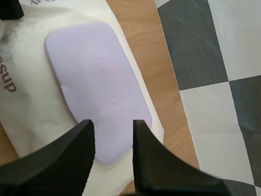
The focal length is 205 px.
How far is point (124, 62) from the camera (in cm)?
18.6
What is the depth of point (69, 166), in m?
0.08
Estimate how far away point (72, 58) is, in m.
0.16
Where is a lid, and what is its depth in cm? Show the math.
Position in the image: (99, 85)
Edge pixels: (75, 26), (126, 152)
Size in the image = √((126 − 75)² + (152 − 26)²) = 136 px
Actual size ≈ 11.1 cm
Distance = focal length × actual size / size in the image = 205 × 11.1 / 136 = 16.7 cm
